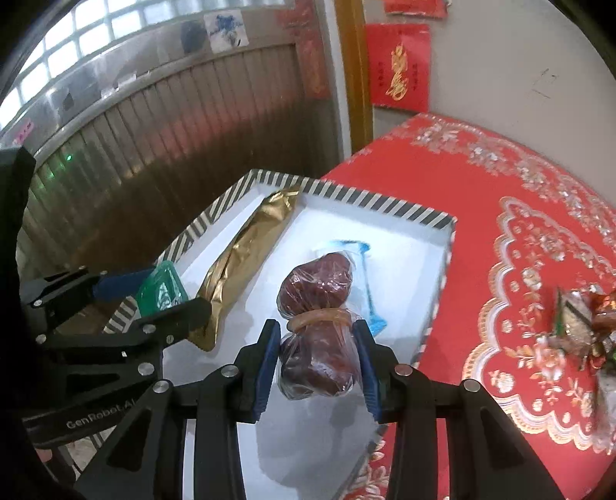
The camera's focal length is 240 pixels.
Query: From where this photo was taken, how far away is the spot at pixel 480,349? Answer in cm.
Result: roughly 13.6 cm
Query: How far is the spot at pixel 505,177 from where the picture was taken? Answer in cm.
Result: roughly 26.0 cm
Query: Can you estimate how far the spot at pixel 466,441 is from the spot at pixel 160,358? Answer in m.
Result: roughly 0.118 m
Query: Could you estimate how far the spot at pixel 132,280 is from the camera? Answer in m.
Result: roughly 0.134 m
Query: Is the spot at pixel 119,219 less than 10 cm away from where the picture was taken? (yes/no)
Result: no
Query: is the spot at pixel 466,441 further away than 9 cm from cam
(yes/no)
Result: no
